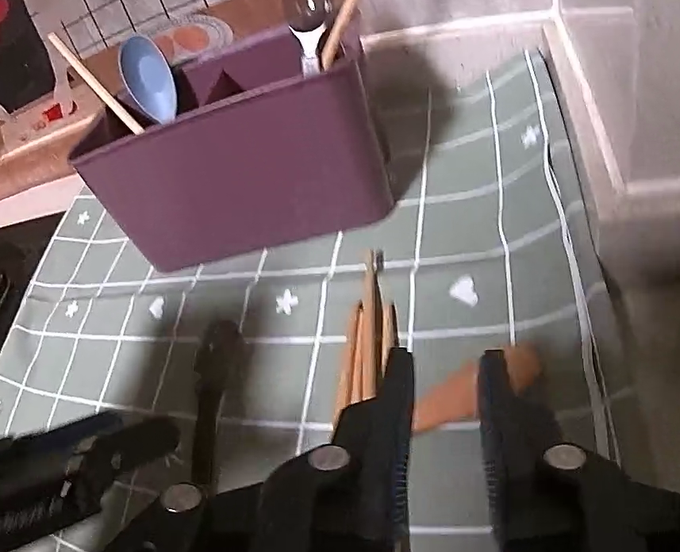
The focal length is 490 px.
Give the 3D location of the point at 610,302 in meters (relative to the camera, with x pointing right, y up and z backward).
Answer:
(0.110, -0.013, -0.178)

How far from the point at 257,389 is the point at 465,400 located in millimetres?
106

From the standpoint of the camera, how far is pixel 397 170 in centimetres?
31.5

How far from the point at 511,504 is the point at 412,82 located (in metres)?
0.34

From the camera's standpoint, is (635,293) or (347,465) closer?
(347,465)

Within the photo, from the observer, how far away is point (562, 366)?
0.19m

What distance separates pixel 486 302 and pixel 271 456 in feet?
0.42

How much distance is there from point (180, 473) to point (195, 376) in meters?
0.06

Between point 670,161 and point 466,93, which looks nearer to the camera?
point 670,161

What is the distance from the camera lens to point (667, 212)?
0.547ft

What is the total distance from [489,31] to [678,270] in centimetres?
22.0

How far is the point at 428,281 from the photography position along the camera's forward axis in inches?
9.80

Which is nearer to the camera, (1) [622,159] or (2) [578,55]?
(1) [622,159]

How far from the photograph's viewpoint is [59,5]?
0.35 metres

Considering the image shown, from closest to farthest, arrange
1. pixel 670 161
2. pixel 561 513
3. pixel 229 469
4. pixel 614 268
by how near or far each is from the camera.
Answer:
pixel 561 513
pixel 670 161
pixel 614 268
pixel 229 469

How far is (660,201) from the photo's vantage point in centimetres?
16.8

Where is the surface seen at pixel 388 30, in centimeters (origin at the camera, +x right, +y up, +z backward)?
(3.0, 18.4, -33.4)

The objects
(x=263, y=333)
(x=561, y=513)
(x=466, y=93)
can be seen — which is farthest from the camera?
(x=466, y=93)

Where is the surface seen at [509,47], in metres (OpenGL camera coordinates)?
(0.117, 0.165, -0.310)

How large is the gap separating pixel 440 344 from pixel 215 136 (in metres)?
0.15

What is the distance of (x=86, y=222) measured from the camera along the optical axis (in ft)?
1.34

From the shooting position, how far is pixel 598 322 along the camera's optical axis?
18.0 cm

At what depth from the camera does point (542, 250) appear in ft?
0.73
